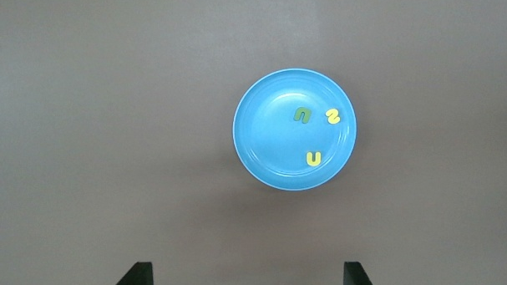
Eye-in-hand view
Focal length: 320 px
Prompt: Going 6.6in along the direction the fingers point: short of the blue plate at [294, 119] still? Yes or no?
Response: Yes

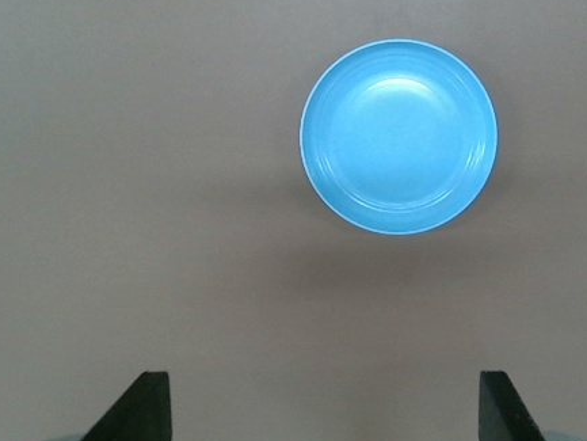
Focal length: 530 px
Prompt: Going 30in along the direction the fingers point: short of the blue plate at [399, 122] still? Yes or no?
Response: No

